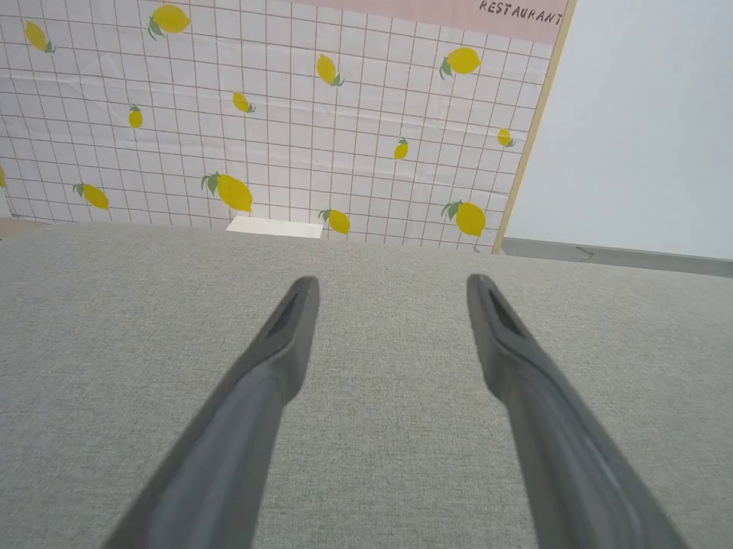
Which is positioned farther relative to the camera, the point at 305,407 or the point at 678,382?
the point at 678,382

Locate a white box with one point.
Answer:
(275, 226)

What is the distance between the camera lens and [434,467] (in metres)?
0.21

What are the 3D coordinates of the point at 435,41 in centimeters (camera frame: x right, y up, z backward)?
(14.1, 47.8, -73.7)

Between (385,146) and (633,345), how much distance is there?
0.67 meters

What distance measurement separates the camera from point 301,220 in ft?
3.12

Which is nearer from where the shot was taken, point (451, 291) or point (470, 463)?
point (470, 463)

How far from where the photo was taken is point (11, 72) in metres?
0.76

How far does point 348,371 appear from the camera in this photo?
264 mm

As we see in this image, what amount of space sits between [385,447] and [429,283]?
18.7 centimetres

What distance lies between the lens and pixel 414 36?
2.402 feet

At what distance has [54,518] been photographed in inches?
6.75

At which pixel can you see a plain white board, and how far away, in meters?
(691, 121), 0.976 meters

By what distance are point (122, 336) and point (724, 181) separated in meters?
1.54

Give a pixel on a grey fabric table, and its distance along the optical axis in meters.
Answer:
(43,367), 0.243 meters

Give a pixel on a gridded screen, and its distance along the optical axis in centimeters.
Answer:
(256, 115), 81.3 centimeters

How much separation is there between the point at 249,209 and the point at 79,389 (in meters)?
0.75

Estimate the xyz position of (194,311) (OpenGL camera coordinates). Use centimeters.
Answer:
(-13.8, -2.9, -30.3)

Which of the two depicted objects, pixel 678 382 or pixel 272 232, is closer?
pixel 678 382

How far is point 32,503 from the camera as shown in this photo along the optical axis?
175 millimetres

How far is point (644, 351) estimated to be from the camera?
1.026ft
